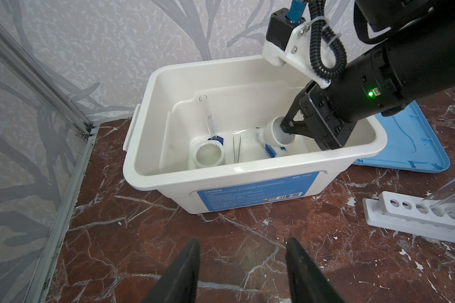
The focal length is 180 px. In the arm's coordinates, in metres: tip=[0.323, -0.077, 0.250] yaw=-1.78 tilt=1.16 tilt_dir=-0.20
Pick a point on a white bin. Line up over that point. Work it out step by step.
White bin: pixel (237, 171)
Where the gripper would land: (247, 286)
Offset right in the image ≈ -0.007 m
Offset up in the image ≈ 0.089 m
Image right, in the arm's axes = (cos(yaw), sin(yaw)) = (cos(-1.78), sin(-1.78)) = (-0.208, -0.978)
Image up, in the arm's axes = (-sin(yaw), cos(yaw)) = (0.978, -0.208)
Move = offset right × image right + offset up × image up = -0.007 × (-0.208, -0.978) + 0.089 × (0.978, -0.208) = (0.088, -0.012) m
New position = tip + move = (0.323, -0.077) + (0.088, -0.012) = (0.411, -0.089) m
Distance to move = √(0.088² + (-0.012)²) = 0.089 m
Already lined up (within 0.02 m)? 0.089 ≥ 0.02, so no
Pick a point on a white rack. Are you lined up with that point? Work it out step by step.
White rack: pixel (419, 222)
Where the gripper would land: (247, 286)
Offset right in the image ≈ 0.284 m
Offset up in the image ≈ 0.073 m
Image right, in the arm's axes = (cos(yaw), sin(yaw)) = (cos(-1.78), sin(-1.78)) = (-0.208, -0.978)
Image up, in the arm's axes = (-sin(yaw), cos(yaw)) = (0.978, -0.208)
Move = offset right × image right + offset up × image up = 0.284 × (-0.208, -0.978) + 0.073 × (0.978, -0.208) = (0.012, -0.293) m
New position = tip + move = (0.323, -0.077) + (0.012, -0.293) = (0.335, -0.370) m
Distance to move = √(0.012² + (-0.293)²) = 0.293 m
Lined up (within 0.02 m)? 0.293 ≥ 0.02, so no
